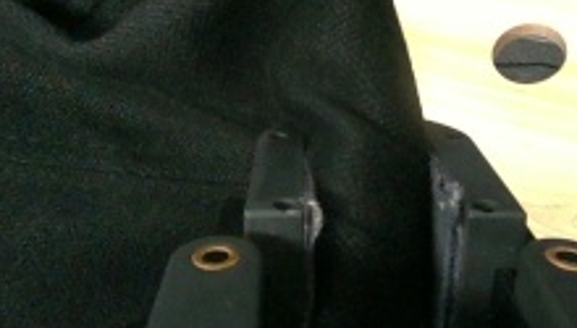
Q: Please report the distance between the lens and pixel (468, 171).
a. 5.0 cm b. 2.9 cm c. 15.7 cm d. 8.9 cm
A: d. 8.9 cm
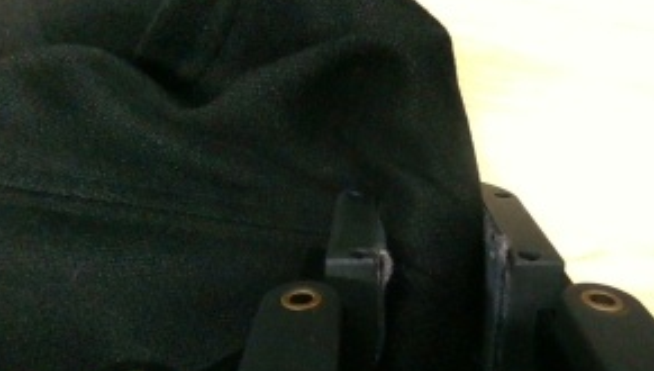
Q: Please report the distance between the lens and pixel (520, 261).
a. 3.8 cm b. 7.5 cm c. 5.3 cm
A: b. 7.5 cm
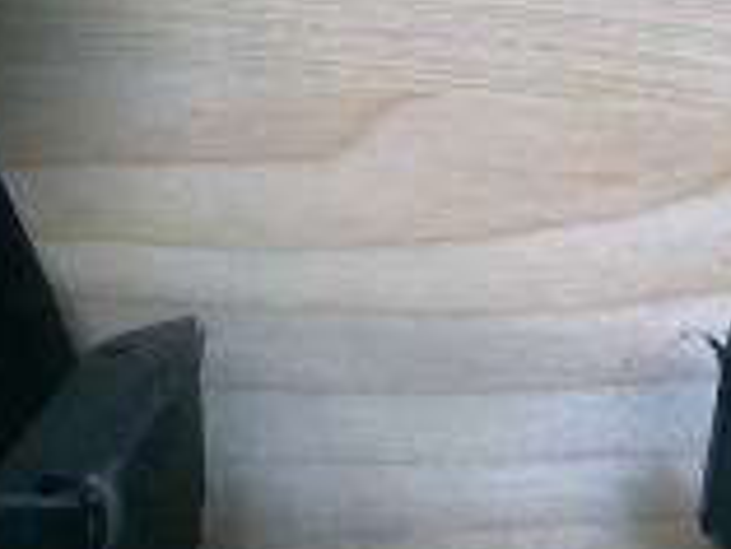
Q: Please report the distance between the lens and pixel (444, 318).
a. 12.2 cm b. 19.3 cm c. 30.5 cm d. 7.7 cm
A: a. 12.2 cm
